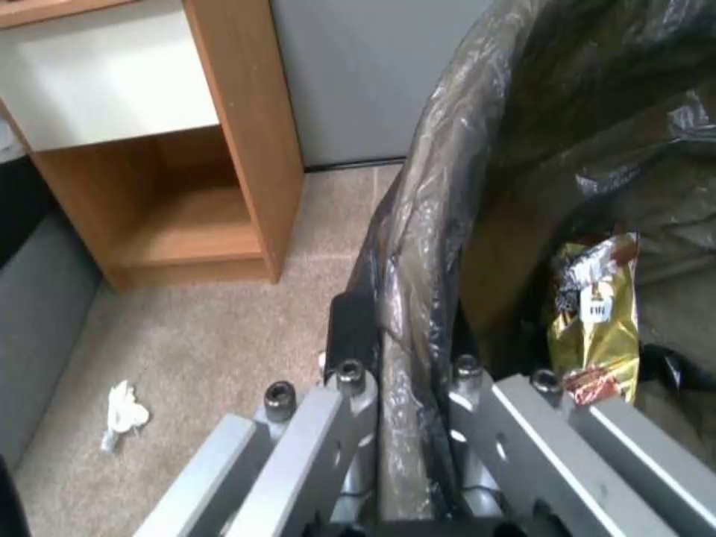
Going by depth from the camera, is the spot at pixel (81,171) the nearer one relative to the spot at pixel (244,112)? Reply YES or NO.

NO

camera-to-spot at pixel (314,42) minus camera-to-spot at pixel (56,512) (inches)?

9.7 in

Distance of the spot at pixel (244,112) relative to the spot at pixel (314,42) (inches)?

10.7 in

